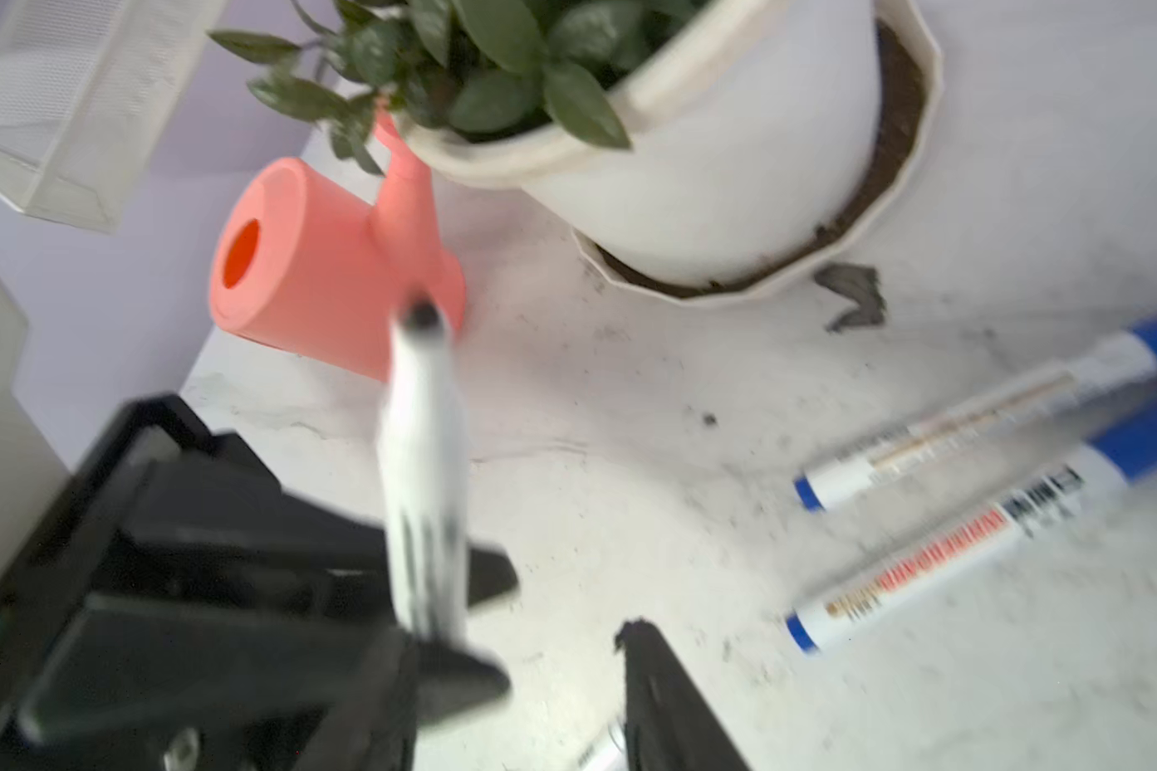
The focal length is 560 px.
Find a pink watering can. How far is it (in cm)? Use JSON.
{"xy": [319, 284], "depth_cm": 28.3}
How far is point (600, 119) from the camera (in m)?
0.128
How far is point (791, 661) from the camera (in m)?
0.201
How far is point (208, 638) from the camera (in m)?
0.101
